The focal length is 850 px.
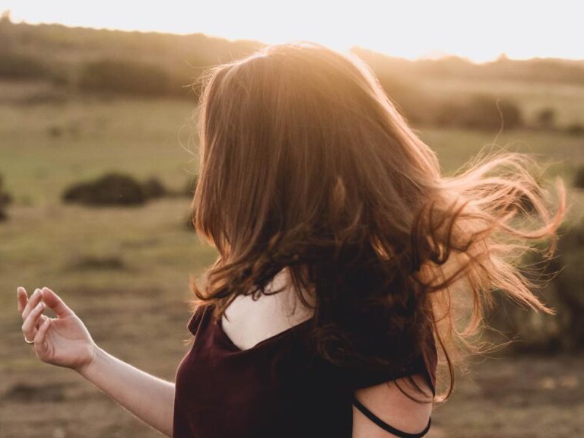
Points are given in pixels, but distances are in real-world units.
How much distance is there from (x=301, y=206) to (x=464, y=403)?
5465mm

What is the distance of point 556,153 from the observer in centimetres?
3159

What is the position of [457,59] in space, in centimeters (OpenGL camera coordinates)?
(1078, 1039, -5588)

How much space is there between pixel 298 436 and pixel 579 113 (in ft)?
136

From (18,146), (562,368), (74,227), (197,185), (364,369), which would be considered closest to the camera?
(364,369)

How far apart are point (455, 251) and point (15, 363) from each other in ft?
22.9

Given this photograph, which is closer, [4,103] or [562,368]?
[562,368]

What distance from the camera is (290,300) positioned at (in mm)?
1524

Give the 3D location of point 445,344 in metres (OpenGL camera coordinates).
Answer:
(0.30, -0.24, -1.68)

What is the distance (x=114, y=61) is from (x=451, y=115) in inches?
743

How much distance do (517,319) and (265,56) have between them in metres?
6.62

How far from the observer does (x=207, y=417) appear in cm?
153

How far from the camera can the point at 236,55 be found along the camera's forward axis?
226 centimetres

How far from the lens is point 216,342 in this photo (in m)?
1.57

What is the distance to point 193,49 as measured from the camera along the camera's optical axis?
186ft

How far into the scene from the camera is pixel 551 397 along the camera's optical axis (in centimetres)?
675

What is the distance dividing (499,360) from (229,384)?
6778 millimetres

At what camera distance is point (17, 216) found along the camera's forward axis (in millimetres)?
17469

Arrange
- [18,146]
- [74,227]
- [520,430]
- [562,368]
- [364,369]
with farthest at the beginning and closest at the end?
1. [18,146]
2. [74,227]
3. [562,368]
4. [520,430]
5. [364,369]

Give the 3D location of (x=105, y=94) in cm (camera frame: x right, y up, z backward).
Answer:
(-978, 651, -4419)

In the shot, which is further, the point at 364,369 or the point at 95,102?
the point at 95,102

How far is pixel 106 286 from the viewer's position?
1113 centimetres

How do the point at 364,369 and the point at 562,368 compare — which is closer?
the point at 364,369
